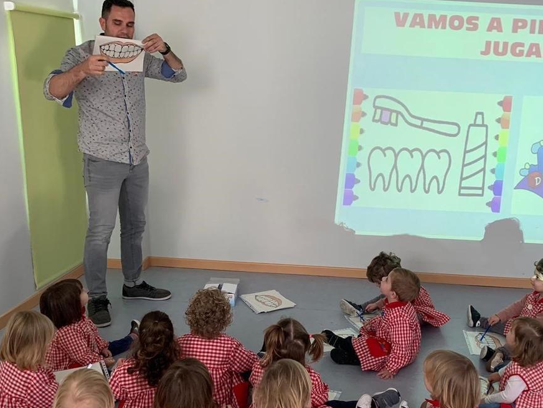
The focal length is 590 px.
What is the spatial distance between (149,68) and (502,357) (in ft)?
8.13

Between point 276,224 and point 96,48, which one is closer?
point 96,48

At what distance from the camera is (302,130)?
397cm

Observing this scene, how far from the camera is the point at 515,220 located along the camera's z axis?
398cm

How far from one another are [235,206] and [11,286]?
1525mm

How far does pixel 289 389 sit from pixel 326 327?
4.90ft

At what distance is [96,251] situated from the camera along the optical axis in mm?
3261

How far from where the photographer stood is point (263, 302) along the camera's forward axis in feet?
11.9

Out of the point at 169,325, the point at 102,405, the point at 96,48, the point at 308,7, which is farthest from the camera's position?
the point at 308,7

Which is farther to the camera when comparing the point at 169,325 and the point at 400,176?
the point at 400,176

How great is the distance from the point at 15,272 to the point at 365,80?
96.1 inches

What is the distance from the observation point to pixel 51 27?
11.2ft

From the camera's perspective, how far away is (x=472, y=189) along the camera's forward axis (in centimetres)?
396

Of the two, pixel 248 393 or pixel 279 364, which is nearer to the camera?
pixel 279 364

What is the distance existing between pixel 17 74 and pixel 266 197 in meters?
1.75

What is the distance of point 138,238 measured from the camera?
3.61 meters

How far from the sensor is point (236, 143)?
4.02 meters

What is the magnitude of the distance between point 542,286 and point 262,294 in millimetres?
1641

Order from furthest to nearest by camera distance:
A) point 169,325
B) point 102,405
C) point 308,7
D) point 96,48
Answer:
point 308,7 → point 96,48 → point 169,325 → point 102,405

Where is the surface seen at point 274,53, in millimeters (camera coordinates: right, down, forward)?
(19, -991, 3869)

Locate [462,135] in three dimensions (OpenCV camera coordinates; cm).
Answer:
(127, -46, 390)

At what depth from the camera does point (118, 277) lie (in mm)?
3978

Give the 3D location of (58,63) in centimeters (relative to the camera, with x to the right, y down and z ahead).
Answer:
(-127, -83, 351)
